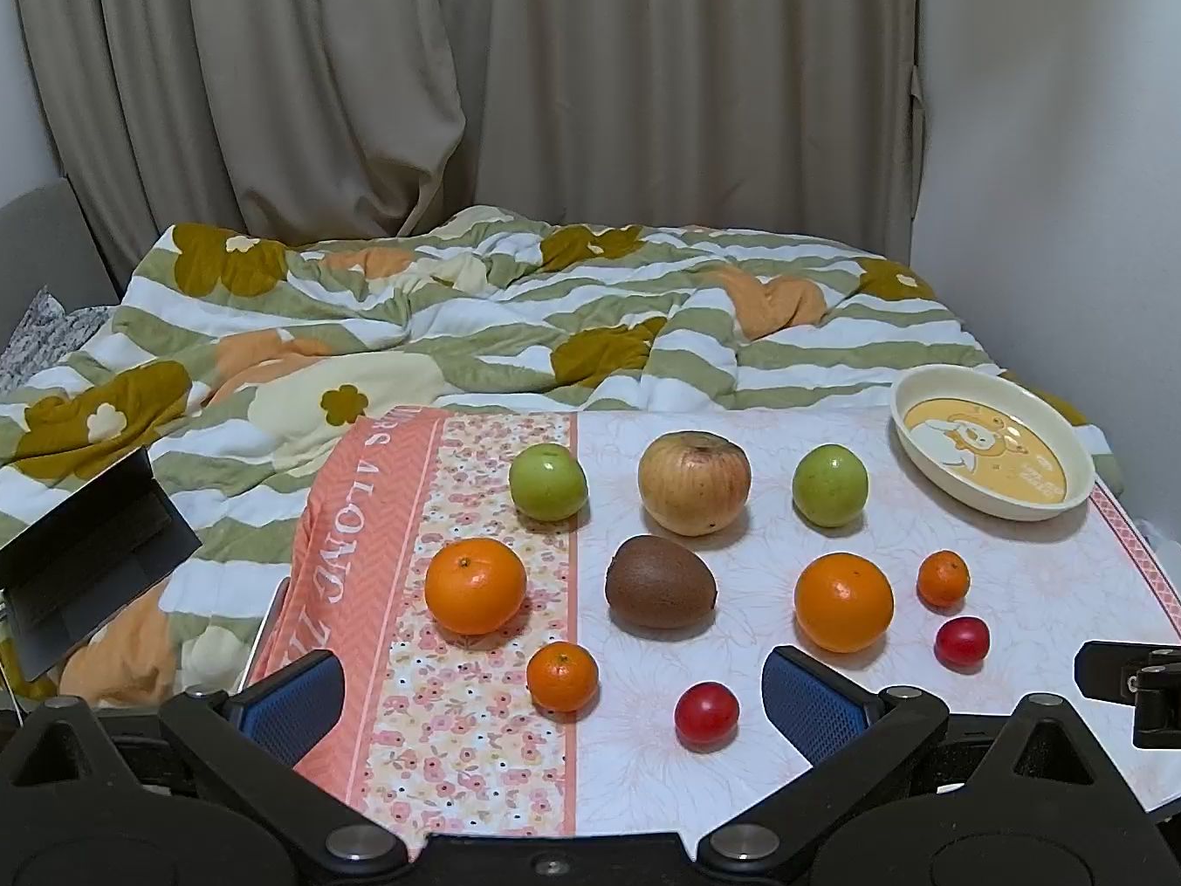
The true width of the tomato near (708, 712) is 33mm.
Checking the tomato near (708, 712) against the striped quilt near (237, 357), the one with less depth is the tomato.
